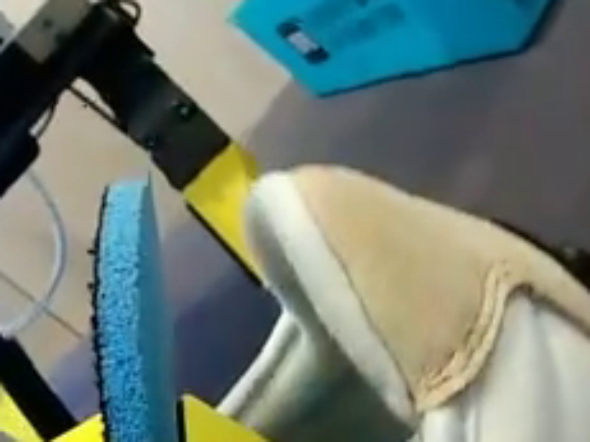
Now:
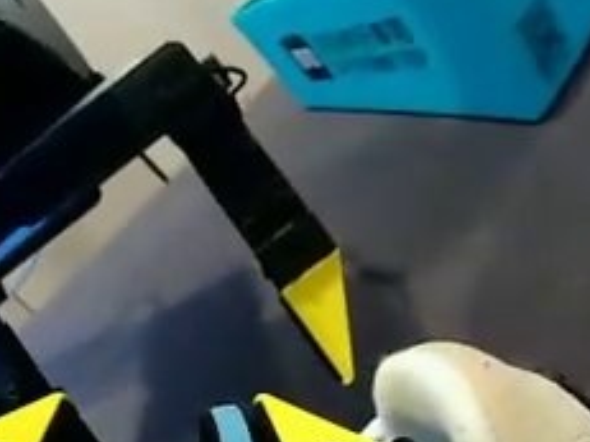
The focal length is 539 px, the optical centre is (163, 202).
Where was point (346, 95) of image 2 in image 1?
[347, 73]
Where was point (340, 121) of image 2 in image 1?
[348, 100]
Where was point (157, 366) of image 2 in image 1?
[180, 362]
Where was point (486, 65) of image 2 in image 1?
[457, 1]
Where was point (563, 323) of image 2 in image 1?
[560, 236]
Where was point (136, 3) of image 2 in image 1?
[159, 30]
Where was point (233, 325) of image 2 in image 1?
[243, 313]
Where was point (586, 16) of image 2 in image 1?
out of view
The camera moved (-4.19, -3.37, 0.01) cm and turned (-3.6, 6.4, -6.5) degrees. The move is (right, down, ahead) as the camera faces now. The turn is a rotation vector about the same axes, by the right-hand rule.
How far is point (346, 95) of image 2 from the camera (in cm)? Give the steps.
Match in image 1: (347, 73)
Lens distortion: too large to triangulate
Depth ≈ 49.1 cm
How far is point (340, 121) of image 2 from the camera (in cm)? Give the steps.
Match in image 1: (348, 100)
Lens distortion: too large to triangulate
Depth ≈ 51.2 cm
